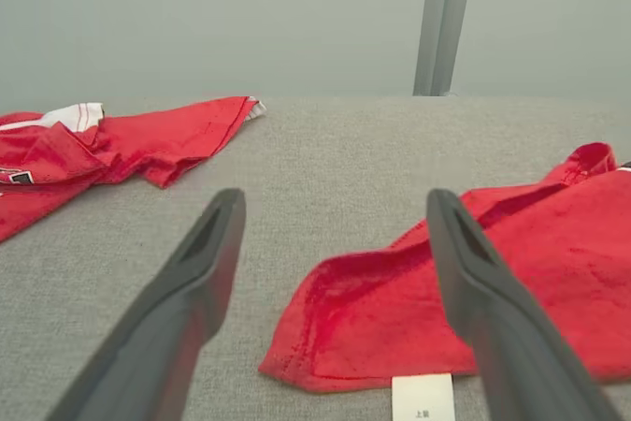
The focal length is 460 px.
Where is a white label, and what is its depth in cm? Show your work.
Pixel: (423, 393)
Edges: (392, 419), (454, 414)
Size in pixels = sqrt((454 - 392)^2 + (419 - 414)^2) = 62 px
True size: about 2.6 cm
Distance = focal length * true size / size in pixels = 460 * 2.6 / 62 = 19.3 cm
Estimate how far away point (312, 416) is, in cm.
19.2
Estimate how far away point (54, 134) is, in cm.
29.6
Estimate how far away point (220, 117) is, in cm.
38.1
